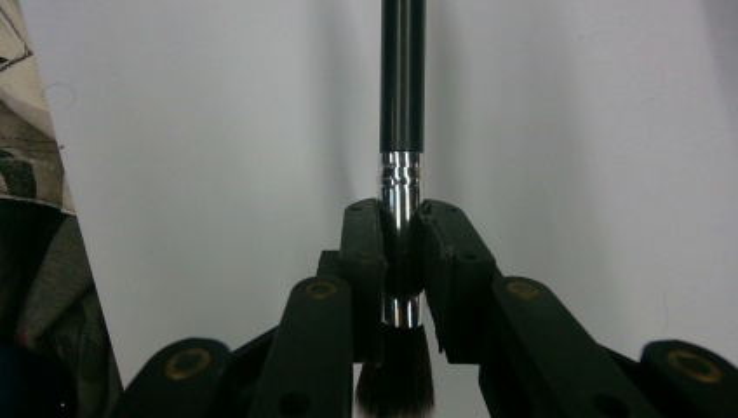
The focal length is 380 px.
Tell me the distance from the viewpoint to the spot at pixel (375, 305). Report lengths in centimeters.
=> 7.1 centimeters
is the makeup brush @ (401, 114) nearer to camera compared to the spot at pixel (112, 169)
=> Yes
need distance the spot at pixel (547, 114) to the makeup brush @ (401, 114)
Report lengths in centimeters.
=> 9.7 centimeters
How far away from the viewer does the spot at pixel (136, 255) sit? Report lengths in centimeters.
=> 15.6 centimeters
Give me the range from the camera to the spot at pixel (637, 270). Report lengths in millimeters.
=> 153 millimeters
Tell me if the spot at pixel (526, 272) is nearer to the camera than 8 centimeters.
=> No
